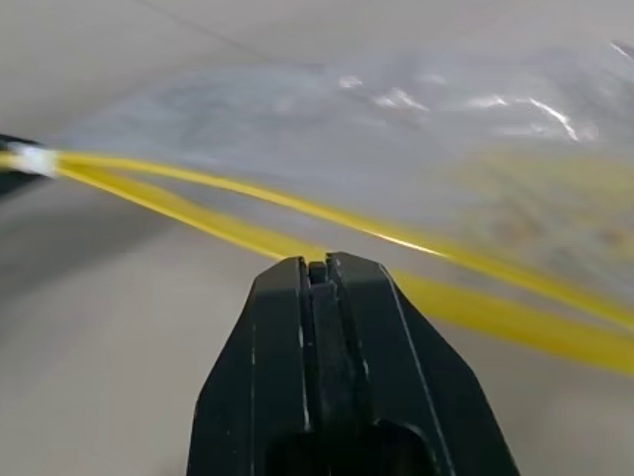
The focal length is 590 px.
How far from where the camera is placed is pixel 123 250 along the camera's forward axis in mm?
200

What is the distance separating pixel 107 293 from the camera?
19.0 cm

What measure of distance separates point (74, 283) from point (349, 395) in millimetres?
155

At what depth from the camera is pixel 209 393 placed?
6.5cm

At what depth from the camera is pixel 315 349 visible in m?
0.07

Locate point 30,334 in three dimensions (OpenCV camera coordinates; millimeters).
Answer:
(-94, 32, 181)

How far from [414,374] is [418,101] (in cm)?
18.5

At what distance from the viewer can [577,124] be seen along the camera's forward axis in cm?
22.1

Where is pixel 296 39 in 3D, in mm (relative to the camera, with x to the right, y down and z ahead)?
(-10, -96, 278)

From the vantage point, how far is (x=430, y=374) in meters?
0.07

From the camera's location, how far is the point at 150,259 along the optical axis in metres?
0.20

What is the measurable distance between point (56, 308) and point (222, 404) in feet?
0.48

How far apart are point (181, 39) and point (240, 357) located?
0.843 feet

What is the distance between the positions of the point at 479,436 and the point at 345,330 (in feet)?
0.06

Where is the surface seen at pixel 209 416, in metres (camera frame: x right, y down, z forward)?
(-0.012, 0.019, 0.063)

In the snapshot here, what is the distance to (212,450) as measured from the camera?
0.195 feet

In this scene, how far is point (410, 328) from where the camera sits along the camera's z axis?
0.07 meters
